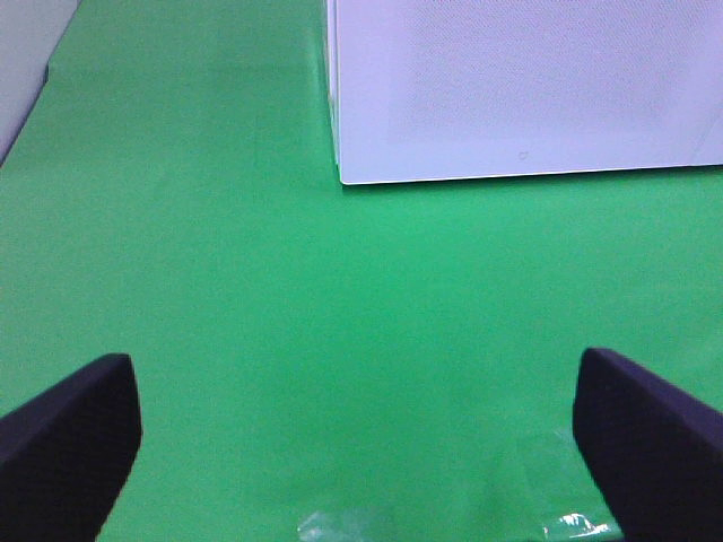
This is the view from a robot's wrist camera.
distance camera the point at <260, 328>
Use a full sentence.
The distance between the lens and the point at <260, 328> is 442 mm.
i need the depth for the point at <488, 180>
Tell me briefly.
The point at <488, 180> is at a depth of 565 mm.
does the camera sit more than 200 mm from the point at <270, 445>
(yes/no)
yes
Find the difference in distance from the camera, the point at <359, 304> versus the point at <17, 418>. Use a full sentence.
Along the optical axis, the point at <359, 304> is offset behind the point at <17, 418> by 369 mm.
